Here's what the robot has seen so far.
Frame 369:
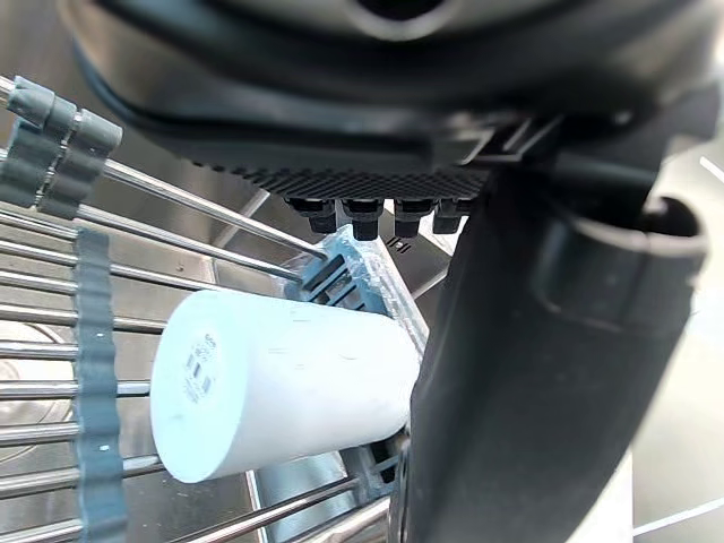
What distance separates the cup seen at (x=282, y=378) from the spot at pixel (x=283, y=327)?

As the crow flies, the cup seen at (x=282, y=378) to the spot at pixel (x=283, y=327) is 2.0 centimeters.

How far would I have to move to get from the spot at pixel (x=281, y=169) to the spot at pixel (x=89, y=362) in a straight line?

A straight line from the spot at pixel (x=281, y=169) to the spot at pixel (x=89, y=362) would be 15.3 centimeters long.

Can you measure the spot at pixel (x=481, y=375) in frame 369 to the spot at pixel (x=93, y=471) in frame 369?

The distance from the spot at pixel (x=481, y=375) in frame 369 to the spot at pixel (x=93, y=471) in frame 369 is 16.0 centimeters.

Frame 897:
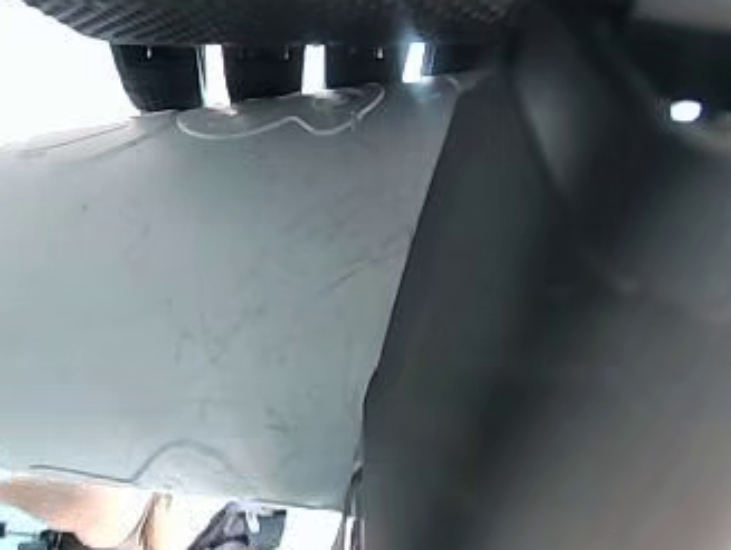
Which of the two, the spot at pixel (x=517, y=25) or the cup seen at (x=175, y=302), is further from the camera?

Ranking the spot at pixel (x=517, y=25) and the cup seen at (x=175, y=302) by depth, the farther comes out as the cup seen at (x=175, y=302).

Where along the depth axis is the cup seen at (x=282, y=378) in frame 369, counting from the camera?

The camera's distance to the cup seen at (x=282, y=378) in frame 369 comes out to 12.8 centimeters.

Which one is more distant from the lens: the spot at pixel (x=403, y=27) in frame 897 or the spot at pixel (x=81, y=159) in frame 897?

Looking at the spot at pixel (x=403, y=27) in frame 897 and the spot at pixel (x=81, y=159) in frame 897, the one further back is the spot at pixel (x=81, y=159) in frame 897.

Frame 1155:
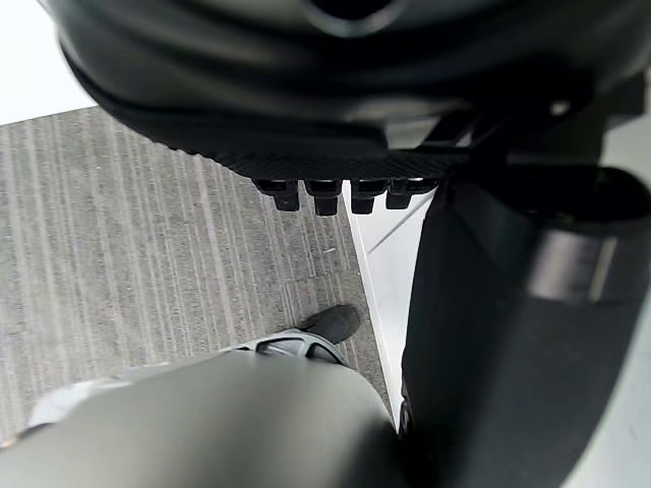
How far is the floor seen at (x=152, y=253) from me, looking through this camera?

The camera depth at the floor seen at (x=152, y=253) is 54.5 centimeters.

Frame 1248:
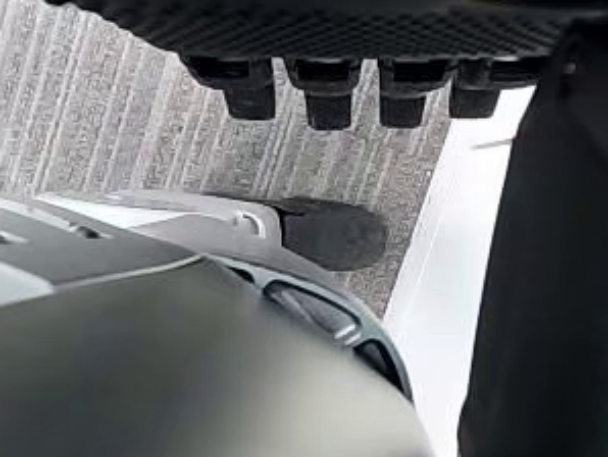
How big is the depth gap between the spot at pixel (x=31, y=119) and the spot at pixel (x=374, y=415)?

The depth of the spot at pixel (x=31, y=119) exceeds that of the spot at pixel (x=374, y=415) by 48.4 centimeters.

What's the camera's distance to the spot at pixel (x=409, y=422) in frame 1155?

From where the picture was taken, the spot at pixel (x=409, y=422) in frame 1155 is about 6.7 centimeters away.

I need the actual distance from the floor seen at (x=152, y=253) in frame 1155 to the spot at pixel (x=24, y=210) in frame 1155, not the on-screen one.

In the real scene, the floor seen at (x=152, y=253) in frame 1155 and the spot at pixel (x=24, y=210) in frame 1155 are separated by 23.4 centimeters, point to point.

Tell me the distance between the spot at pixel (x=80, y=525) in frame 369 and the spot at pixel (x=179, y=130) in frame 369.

The distance from the spot at pixel (x=80, y=525) in frame 369 to the spot at pixel (x=179, y=130) in frame 369 is 15.2 centimeters.

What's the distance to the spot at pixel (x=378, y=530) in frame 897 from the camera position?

The picture puts the spot at pixel (x=378, y=530) in frame 897 at a depth of 7.0 centimeters.

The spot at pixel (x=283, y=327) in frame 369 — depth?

The estimated depth of the spot at pixel (x=283, y=327) in frame 369 from the camera is 13.7 centimeters.

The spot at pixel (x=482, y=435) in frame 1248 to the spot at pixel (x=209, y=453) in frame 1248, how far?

Between the spot at pixel (x=482, y=435) in frame 1248 and the spot at pixel (x=209, y=453) in frame 1248, the distance is 3.1 centimeters.

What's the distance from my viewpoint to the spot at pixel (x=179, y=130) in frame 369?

The spot at pixel (x=179, y=130) in frame 369 has a depth from the camera of 4.9 centimeters.

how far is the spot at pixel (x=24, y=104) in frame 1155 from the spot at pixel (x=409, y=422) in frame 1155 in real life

Straight-line distance, the spot at pixel (x=409, y=422) in frame 1155 to the spot at pixel (x=24, y=104) in frame 1155: 85.5 centimeters.

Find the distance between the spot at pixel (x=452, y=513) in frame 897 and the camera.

Measured from the camera, the spot at pixel (x=452, y=513) in frame 897 is 6.2 centimeters away.

